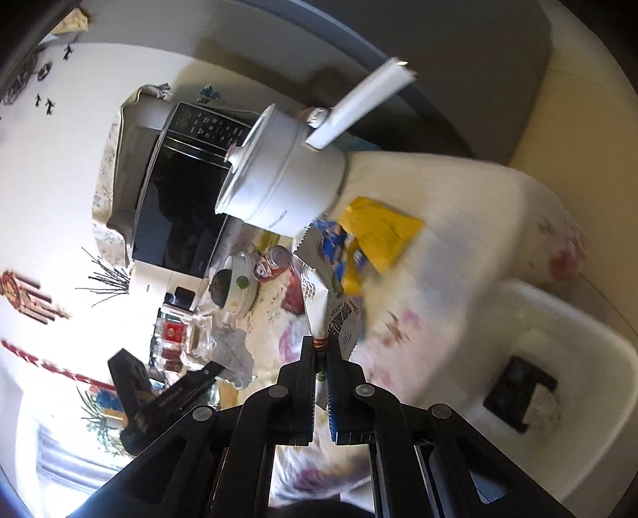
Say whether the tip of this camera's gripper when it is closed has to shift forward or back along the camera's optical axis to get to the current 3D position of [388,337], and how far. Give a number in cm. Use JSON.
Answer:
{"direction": "forward", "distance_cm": 11.6}

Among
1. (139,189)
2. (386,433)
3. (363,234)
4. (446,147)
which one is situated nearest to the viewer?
(386,433)

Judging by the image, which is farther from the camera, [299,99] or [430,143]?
[299,99]

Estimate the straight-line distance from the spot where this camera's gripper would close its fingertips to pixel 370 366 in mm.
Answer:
147

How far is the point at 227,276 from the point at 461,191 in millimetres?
543

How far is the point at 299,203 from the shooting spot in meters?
0.386

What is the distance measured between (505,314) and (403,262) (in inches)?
5.02

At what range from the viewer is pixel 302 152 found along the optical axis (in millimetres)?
348

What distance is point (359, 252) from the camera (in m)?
0.287

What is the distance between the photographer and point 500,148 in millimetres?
360

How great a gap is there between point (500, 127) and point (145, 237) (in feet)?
2.893

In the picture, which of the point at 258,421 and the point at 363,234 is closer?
the point at 258,421

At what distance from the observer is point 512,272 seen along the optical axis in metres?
0.161

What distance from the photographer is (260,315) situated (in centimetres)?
55.0

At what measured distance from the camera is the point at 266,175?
339 millimetres

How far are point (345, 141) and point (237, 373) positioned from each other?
29.68 inches

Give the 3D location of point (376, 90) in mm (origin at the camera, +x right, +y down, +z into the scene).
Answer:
(71, -240, 239)

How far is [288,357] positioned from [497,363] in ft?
1.061

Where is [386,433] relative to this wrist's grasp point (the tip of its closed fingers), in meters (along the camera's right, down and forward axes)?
(0.016, 0.004, -0.076)

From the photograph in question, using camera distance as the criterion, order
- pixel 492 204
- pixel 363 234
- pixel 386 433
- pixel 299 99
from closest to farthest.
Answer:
pixel 386 433 < pixel 492 204 < pixel 363 234 < pixel 299 99

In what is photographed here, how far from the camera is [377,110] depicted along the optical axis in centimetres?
44.1

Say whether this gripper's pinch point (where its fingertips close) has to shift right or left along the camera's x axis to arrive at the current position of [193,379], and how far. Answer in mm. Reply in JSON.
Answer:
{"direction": "left", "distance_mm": 134}

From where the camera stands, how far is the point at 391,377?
22.5 centimetres

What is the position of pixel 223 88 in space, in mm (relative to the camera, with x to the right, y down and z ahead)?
(-312, -609, 564)

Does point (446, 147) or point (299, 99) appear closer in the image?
point (446, 147)

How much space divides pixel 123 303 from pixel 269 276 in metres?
0.874

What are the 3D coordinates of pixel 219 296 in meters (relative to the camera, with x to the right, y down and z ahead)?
(-0.258, 0.043, 0.584)
